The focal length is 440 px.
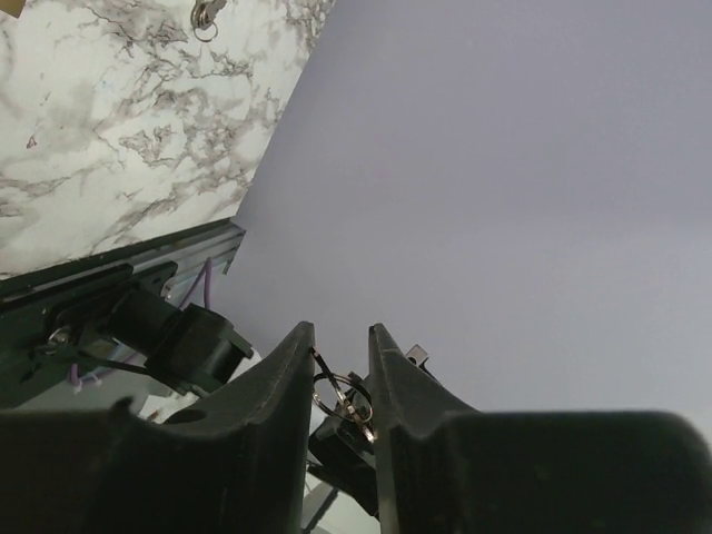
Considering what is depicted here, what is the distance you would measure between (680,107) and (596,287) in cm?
27.8

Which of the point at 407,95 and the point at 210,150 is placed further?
the point at 407,95

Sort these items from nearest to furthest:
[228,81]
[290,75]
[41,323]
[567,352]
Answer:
[41,323] → [228,81] → [290,75] → [567,352]

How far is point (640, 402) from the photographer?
720 millimetres

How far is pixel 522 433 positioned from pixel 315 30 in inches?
26.19

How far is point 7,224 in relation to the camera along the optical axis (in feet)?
0.948

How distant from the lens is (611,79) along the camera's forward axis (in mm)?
614

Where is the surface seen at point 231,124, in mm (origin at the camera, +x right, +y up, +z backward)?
(-151, 176, -516)

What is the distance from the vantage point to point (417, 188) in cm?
69.3

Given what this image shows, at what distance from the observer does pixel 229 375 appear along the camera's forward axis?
46.6cm

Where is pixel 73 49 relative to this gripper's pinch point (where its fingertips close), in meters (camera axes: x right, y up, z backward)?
(-0.169, 0.156, -0.115)

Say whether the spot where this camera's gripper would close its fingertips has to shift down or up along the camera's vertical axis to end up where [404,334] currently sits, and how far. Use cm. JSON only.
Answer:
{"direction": "down", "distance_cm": 8.9}

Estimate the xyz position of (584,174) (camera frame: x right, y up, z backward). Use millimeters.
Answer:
(338, 147, -648)

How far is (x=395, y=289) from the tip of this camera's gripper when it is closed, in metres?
0.594

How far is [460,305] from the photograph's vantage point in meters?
0.728

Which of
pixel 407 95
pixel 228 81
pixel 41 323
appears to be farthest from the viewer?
pixel 407 95

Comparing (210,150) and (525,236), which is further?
(525,236)

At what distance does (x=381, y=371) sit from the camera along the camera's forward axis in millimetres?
98

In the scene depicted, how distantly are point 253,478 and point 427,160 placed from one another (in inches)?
26.08

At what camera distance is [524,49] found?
623 millimetres

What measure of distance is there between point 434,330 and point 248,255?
1.145 ft

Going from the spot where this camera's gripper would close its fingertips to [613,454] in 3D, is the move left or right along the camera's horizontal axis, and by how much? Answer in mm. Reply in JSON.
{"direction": "right", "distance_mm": 25}

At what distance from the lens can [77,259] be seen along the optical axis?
1.263 ft

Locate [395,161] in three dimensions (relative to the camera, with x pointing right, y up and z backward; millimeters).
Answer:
(58, 174, -688)

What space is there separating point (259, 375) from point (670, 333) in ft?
2.575

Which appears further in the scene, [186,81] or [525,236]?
[525,236]

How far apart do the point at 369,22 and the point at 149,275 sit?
47.7 centimetres
